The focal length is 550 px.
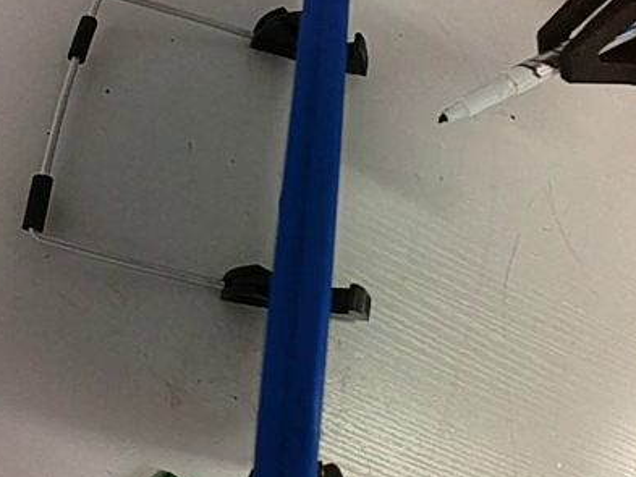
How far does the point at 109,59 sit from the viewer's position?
0.288 metres

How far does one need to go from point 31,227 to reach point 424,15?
0.309 metres

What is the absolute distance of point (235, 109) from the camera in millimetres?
304

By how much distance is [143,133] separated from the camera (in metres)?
0.282

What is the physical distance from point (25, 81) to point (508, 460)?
0.349 meters

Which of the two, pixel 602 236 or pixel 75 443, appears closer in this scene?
pixel 75 443

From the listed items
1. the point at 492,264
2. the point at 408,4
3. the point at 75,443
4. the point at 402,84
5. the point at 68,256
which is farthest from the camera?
the point at 408,4

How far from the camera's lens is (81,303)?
0.801ft

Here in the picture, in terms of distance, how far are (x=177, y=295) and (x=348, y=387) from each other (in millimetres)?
98

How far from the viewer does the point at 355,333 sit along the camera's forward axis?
286 millimetres

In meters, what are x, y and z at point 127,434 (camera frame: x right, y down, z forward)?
(-0.087, 0.091, 0.232)

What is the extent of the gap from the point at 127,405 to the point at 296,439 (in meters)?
0.212

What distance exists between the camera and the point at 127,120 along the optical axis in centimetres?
28.1

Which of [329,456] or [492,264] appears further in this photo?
[492,264]

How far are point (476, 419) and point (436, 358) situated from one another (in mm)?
44

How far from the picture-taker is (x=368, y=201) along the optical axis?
1.034 ft

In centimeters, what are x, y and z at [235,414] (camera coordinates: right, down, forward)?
(-3.9, 8.4, 25.2)

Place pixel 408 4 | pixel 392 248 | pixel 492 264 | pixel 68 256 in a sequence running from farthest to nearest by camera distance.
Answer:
pixel 408 4, pixel 492 264, pixel 392 248, pixel 68 256

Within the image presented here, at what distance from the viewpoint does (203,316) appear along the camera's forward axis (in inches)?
10.33

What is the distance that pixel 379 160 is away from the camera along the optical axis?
0.327 metres

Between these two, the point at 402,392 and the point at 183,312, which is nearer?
the point at 183,312

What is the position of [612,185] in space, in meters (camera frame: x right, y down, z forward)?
(0.236, -0.040, 0.397)

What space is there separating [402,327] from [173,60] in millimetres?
200
